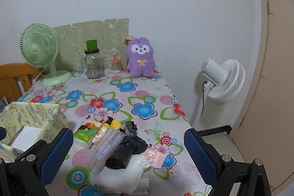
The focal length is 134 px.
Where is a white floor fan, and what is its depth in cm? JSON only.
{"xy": [223, 78], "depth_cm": 59.4}
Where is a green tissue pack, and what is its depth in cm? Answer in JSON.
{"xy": [87, 133], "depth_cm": 29.9}
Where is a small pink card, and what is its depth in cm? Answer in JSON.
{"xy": [155, 157], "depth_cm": 25.6}
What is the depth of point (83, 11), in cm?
60.5
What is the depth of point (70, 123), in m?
0.369
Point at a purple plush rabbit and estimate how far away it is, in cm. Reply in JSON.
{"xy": [140, 57], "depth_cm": 61.9}
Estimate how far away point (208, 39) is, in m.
0.686
